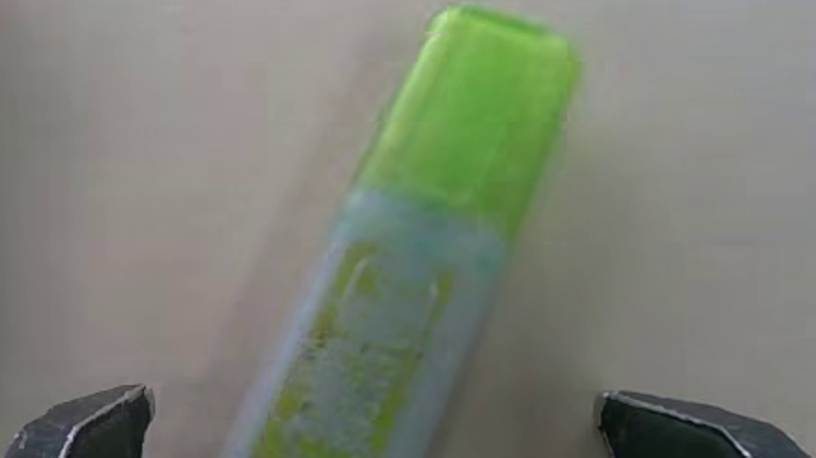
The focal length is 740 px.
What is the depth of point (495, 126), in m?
0.108
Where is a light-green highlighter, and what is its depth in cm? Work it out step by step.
Position in the image: (364, 369)
Edge pixels: (282, 350), (439, 424)
Size in the image = √((439 - 282)² + (424 - 350)²) = 174 px
Real size ≈ 2.4 cm
Distance from the camera = focal length · real size / size in the image = 740 · 2.4 / 174 = 10.2 cm
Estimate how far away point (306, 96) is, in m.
0.127
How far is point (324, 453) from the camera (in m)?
0.098
